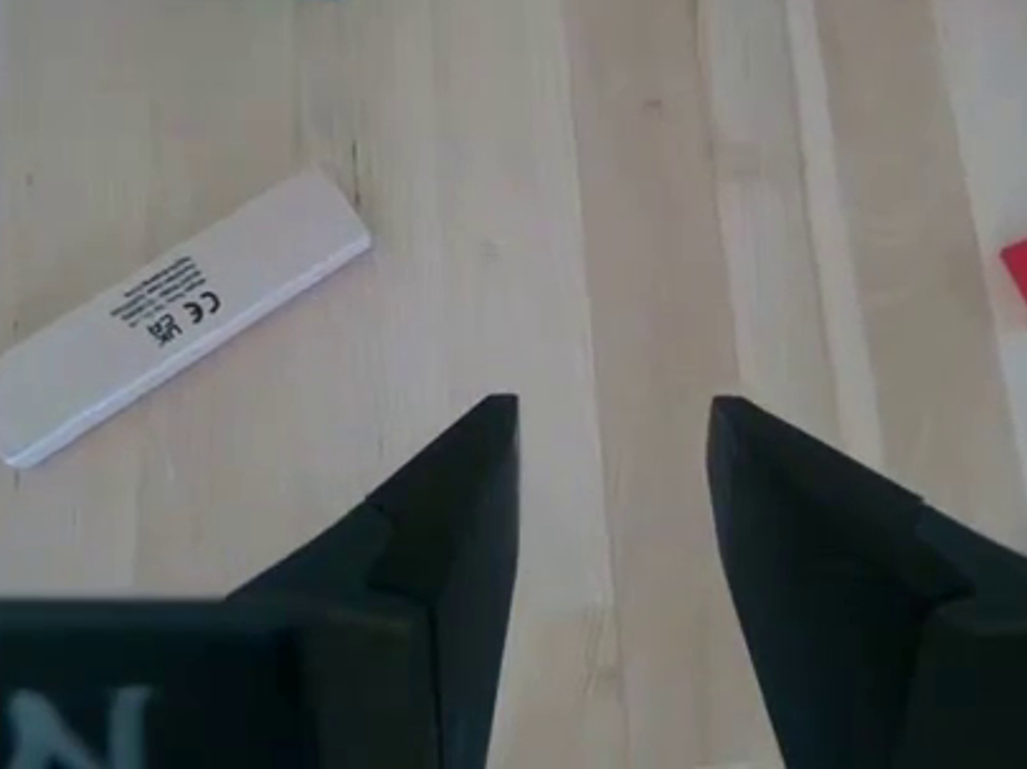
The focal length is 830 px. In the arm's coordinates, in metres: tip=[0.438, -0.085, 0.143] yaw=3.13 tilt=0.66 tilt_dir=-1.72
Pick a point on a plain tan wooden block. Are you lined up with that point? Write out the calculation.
Plain tan wooden block: pixel (110, 351)
Spot straight below the gripper: (507, 512)
Offset right in the image ≈ -0.118 m
Offset up in the image ≈ 0.043 m
Image right, in the arm's axes = (cos(yaw), sin(yaw)) = (cos(3.13), sin(3.13)) = (-1.000, 0.012)
Image up, in the arm's axes = (-sin(yaw), cos(yaw)) = (-0.012, -1.000)
Move = offset right × image right + offset up × image up = -0.118 × (-1.000, 0.012) + 0.043 × (-0.012, -1.000) = (0.117, -0.044) m
Goal = tip + move = (0.438, -0.085) + (0.117, -0.044) = (0.555, -0.129) m
Distance to move = √(0.117² + (-0.044)²) = 0.125 m
Lined up (within 0.02 m)? 0.125 ≥ 0.02, so no
